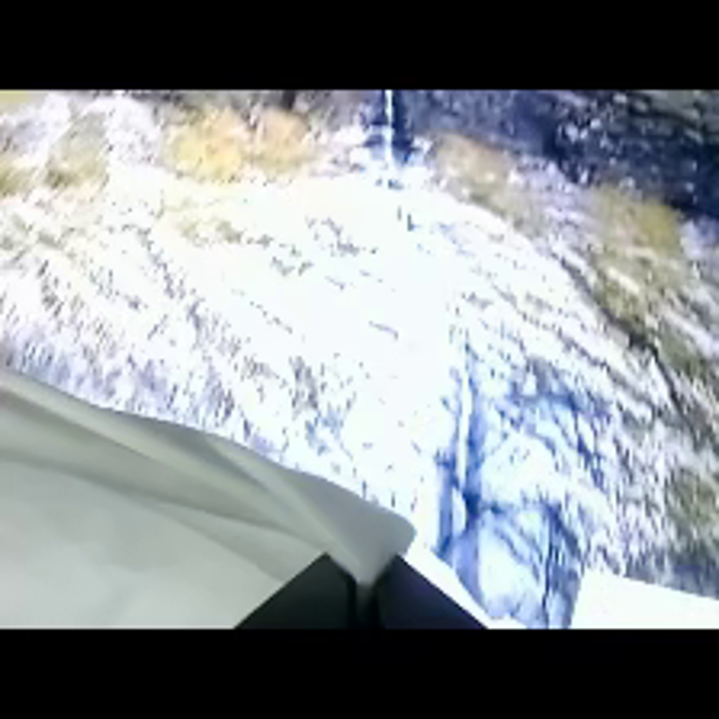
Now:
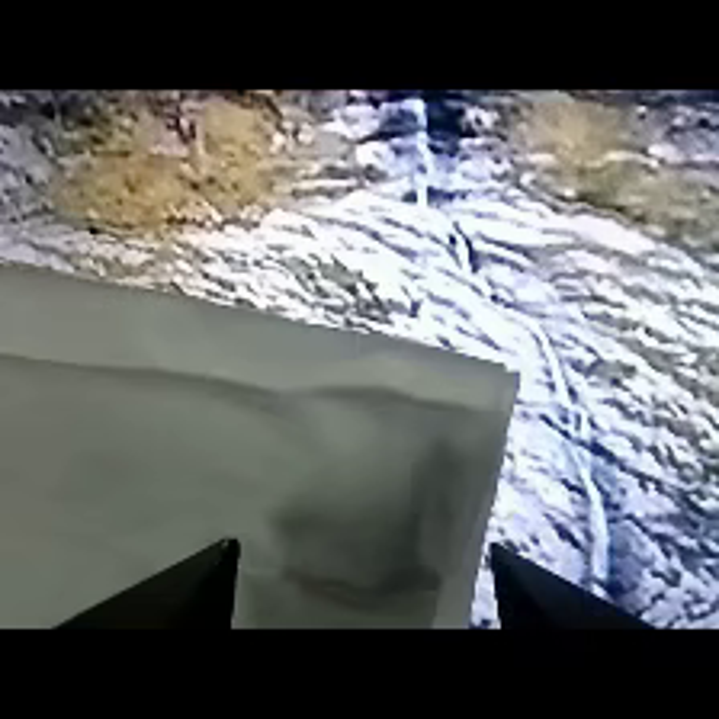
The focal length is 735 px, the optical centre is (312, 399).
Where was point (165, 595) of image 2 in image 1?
on the gripper
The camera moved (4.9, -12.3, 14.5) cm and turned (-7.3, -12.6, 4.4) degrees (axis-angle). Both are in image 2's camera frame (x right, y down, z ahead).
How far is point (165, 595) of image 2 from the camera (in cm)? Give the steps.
Same point in image 1: it moves with the camera, so can't triangulate
Depth by eye ≈ 15.1 cm
